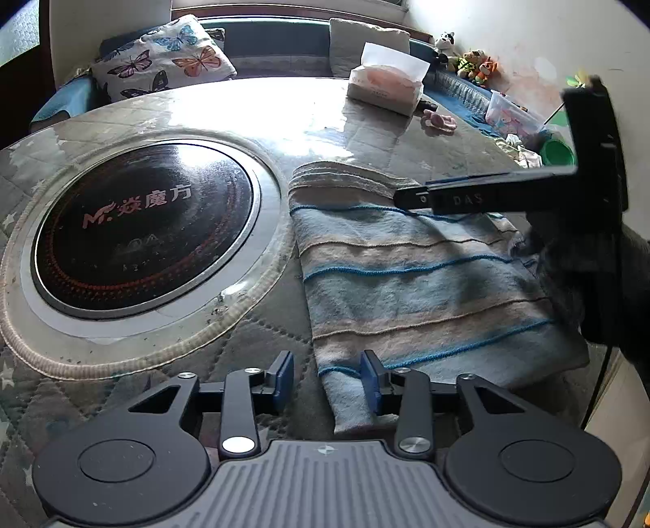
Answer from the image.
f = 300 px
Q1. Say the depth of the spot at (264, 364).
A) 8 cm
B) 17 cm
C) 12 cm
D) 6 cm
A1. B

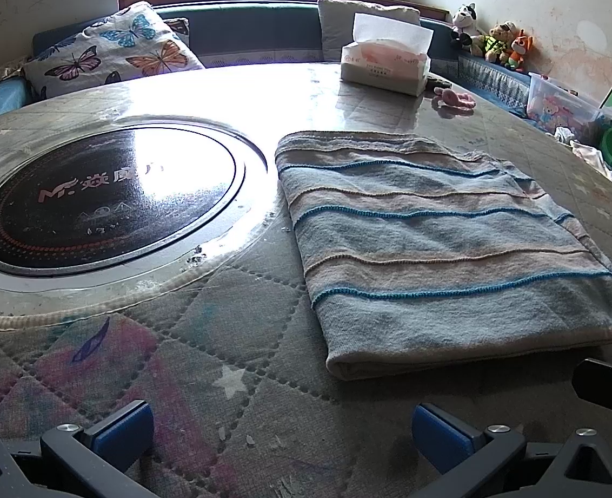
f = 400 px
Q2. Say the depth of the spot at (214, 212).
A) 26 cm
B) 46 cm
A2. A

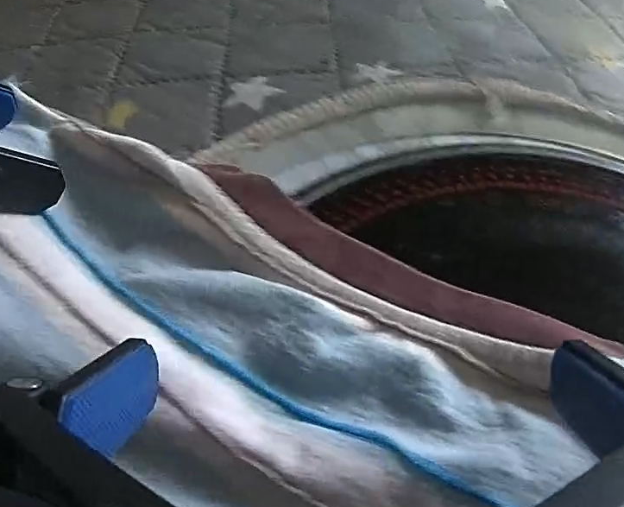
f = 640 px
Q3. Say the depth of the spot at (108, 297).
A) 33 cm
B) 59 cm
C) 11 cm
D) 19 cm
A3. D

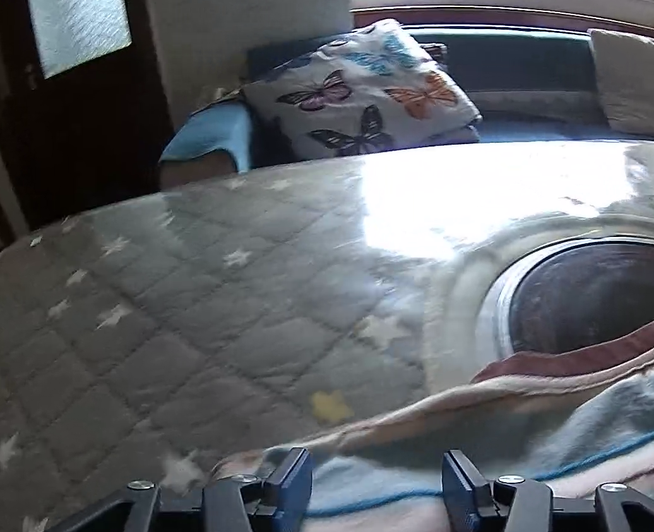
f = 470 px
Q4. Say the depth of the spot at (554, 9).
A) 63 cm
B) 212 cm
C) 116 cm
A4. B

